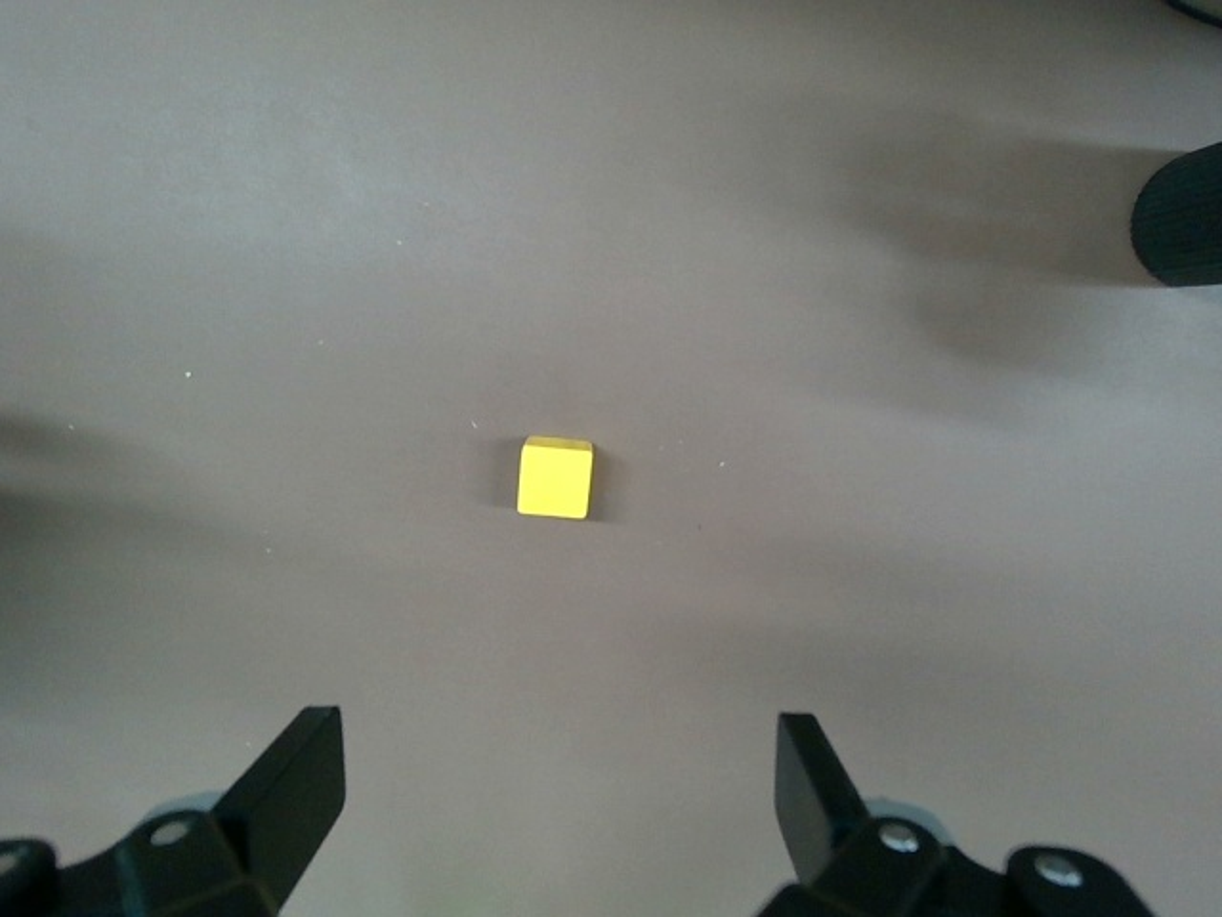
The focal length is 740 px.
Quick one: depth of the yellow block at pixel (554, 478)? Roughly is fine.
~52 centimeters
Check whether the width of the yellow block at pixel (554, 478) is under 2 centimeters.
no
